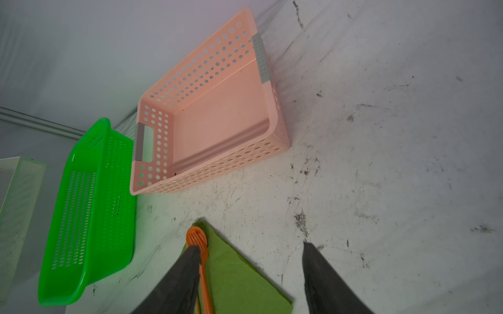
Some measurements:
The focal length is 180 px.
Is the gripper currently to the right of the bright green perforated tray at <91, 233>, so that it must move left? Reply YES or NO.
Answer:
YES.
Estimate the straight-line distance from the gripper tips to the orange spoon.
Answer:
0.237 meters.
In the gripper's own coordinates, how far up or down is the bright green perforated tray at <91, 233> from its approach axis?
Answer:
Down 0.186 meters.
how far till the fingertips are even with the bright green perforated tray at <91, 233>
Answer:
0.169 meters.
